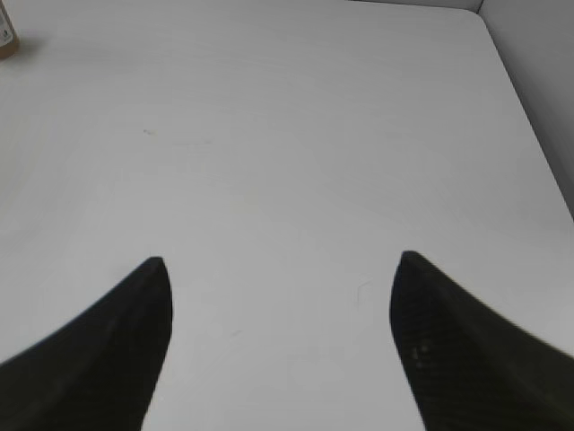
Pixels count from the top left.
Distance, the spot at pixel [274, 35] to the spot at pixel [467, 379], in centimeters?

53 centimeters

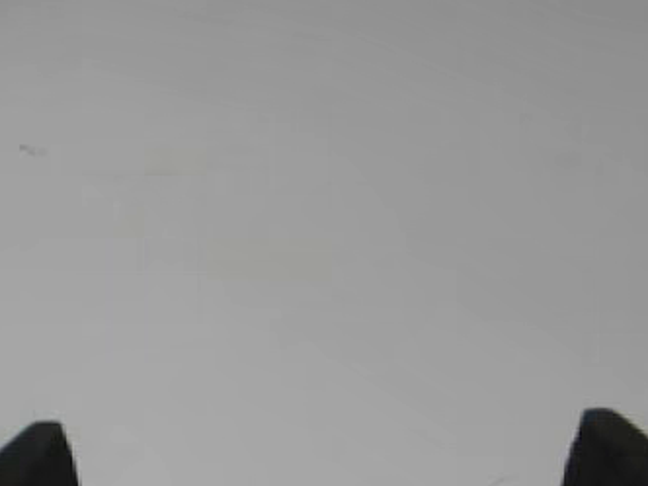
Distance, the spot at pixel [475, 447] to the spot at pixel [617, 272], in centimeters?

11 centimeters

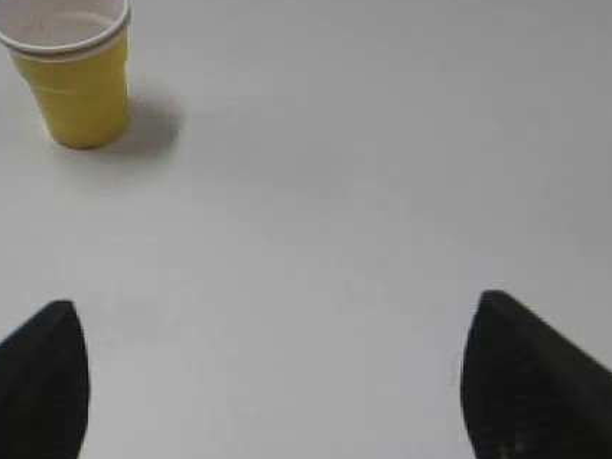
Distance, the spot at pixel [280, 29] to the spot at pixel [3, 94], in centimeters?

19 centimeters

